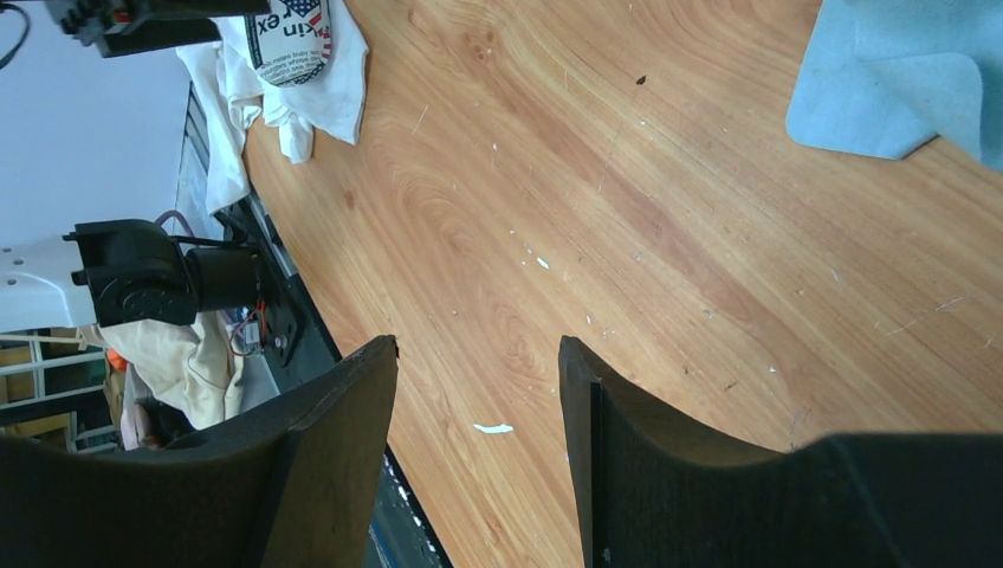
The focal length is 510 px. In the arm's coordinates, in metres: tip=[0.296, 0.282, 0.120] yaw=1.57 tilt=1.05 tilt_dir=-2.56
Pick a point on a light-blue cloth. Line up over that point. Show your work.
Light-blue cloth: at (900, 77)
Spot straight below the gripper: (645, 316)
Gap right in the picture ≈ 0.087 m
Gap up in the picture ≈ 0.078 m
Picture right, in the arm's axes = (cos(yaw), sin(yaw)) = (cos(1.57), sin(1.57)) = (0.001, 1.000)
Picture up, in the arm's axes = (-sin(yaw), cos(yaw)) = (-1.000, 0.001)
Move = gap right × picture right + gap up × picture up = 0.087 × (0.001, 1.000) + 0.078 × (-1.000, 0.001) = (-0.078, 0.087) m
Goal = tip + move = (0.296, 0.282) + (-0.078, 0.087) = (0.218, 0.369) m
Length of the move = √((-0.078)² + 0.087²) = 0.117 m
Lined up already (within 0.02 m)? 0.117 ≥ 0.02, so no
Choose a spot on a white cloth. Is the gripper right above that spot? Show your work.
White cloth: at (322, 103)
Spot straight below the gripper: (645, 316)
Gap right in the picture ≈ -0.249 m
Gap up in the picture ≈ 0.137 m
Picture right, in the arm's axes = (cos(yaw), sin(yaw)) = (cos(1.57), sin(1.57)) = (0.001, 1.000)
Picture up, in the arm's axes = (-sin(yaw), cos(yaw)) = (-1.000, 0.001)
Move = gap right × picture right + gap up × picture up = -0.249 × (0.001, 1.000) + 0.137 × (-1.000, 0.001) = (-0.137, -0.249) m
Goal = tip + move = (0.296, 0.282) + (-0.137, -0.249) = (0.159, 0.033) m
Length of the move = √((-0.137)² + (-0.249)²) = 0.284 m
Lined up (within 0.02 m)? 0.284 ≥ 0.02, so no
